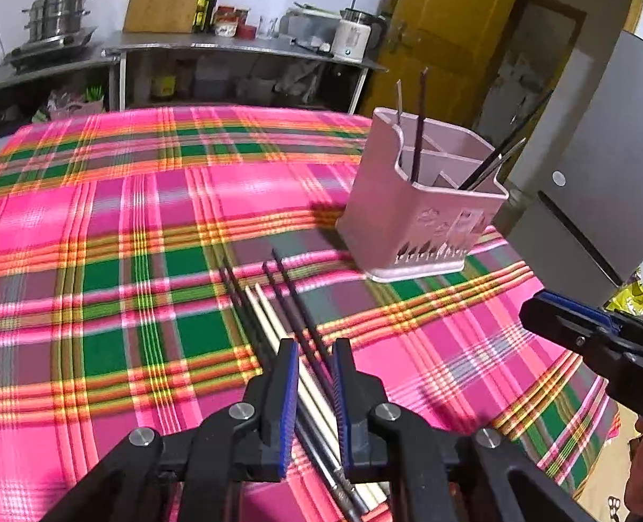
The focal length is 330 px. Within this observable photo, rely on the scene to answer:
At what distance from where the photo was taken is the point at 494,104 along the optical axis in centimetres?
307.7

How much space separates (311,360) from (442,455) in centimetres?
18.2

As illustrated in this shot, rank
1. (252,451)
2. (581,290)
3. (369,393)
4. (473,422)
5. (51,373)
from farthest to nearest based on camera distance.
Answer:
(581,290) → (473,422) → (51,373) → (369,393) → (252,451)

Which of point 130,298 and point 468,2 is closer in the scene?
point 130,298

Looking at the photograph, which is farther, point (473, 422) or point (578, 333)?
point (473, 422)

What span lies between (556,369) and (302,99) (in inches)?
64.74

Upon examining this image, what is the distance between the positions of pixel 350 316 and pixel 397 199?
0.354 feet

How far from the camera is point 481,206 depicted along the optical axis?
0.297 m

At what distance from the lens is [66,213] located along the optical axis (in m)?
0.267

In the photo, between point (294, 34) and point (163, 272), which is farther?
point (294, 34)

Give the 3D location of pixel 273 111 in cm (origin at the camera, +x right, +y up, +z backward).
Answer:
(-9.5, 29.6, -59.6)

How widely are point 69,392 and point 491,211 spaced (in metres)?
0.411

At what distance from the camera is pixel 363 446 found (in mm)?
70

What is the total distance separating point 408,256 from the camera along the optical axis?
12.61 inches

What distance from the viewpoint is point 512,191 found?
8.621ft

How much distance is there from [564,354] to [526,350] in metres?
0.080

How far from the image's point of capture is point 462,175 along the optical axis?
32.4 centimetres

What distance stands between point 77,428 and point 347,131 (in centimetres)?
62.1

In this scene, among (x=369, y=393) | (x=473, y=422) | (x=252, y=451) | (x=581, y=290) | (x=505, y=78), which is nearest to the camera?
(x=252, y=451)

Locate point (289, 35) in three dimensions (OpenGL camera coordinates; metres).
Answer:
(-0.153, 1.110, -1.322)

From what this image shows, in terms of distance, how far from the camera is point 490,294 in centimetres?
35.5

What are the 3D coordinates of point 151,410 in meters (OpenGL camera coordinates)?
(-0.112, -0.099, -0.179)

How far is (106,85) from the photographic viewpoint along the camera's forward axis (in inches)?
34.37
